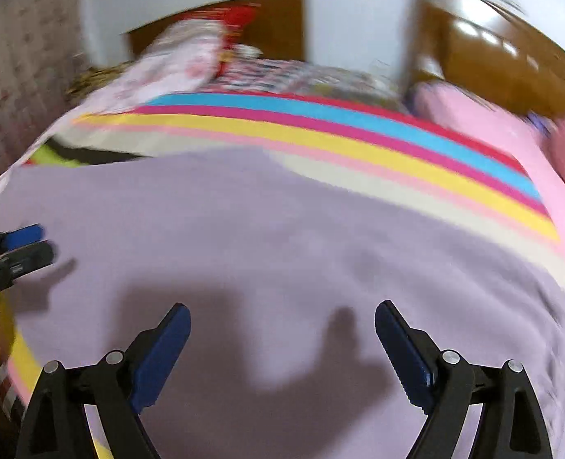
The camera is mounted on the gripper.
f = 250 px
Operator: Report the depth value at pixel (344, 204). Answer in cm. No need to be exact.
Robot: 23 cm.
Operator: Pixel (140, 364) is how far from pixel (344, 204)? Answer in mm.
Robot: That's roughly 207 mm.
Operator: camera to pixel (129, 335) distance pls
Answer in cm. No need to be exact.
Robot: About 16 cm.
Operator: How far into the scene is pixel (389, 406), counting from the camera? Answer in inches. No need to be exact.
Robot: Roughly 5 in.
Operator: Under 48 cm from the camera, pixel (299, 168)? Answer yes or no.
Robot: Yes.
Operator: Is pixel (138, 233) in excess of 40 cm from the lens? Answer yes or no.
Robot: No.
